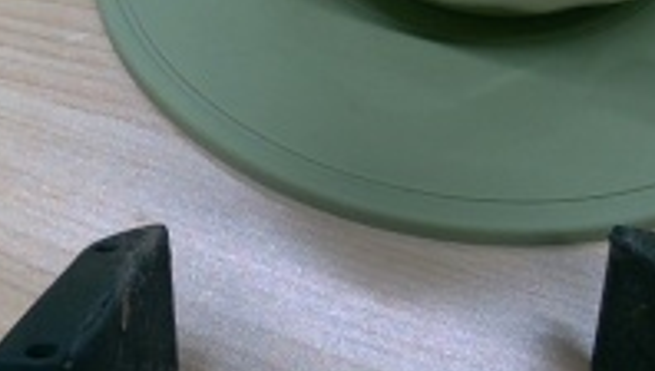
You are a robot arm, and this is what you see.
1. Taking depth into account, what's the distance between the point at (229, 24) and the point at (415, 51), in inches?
About 1.4 inches.
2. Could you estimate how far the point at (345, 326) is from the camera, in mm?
About 107 millimeters.
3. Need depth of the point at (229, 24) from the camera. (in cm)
About 13.7 centimeters.
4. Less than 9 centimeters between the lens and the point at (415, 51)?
No.
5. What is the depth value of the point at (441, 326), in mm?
About 107 millimeters.
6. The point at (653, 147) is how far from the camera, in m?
About 0.121 meters.
